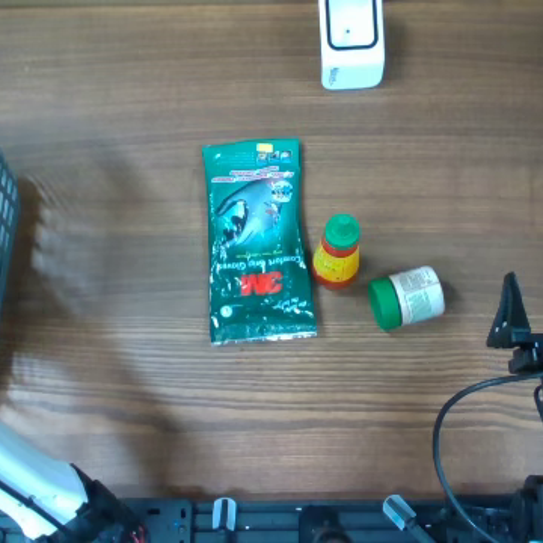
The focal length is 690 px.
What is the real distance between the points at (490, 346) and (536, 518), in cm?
17.4
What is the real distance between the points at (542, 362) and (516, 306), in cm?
6.1
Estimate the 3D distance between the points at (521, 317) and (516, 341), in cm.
2.5
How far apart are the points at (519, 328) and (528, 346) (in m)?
0.022
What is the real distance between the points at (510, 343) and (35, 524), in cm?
49.4
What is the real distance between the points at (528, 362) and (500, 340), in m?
0.035
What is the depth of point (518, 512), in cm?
71.4
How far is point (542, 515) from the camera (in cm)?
64.1
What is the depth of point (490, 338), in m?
0.729
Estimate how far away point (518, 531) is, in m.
0.729
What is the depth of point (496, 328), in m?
0.732
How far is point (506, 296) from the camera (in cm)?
73.3
